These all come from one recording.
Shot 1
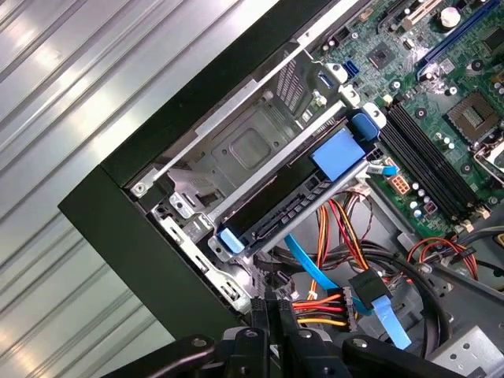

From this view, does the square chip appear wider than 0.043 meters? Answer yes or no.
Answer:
no
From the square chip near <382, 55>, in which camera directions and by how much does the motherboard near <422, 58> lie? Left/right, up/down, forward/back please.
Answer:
right 0.041 meters, down 0.003 meters and forward 0.000 meters
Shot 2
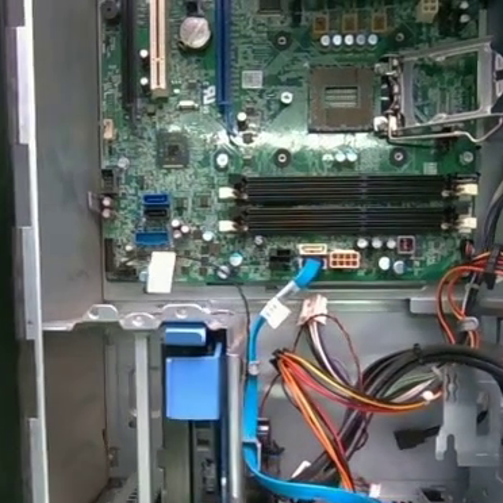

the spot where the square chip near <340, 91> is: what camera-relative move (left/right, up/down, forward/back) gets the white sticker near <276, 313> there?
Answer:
right 0.043 meters, up 0.144 meters and forward 0.038 meters
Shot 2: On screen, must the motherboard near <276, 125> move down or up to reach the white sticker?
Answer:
down
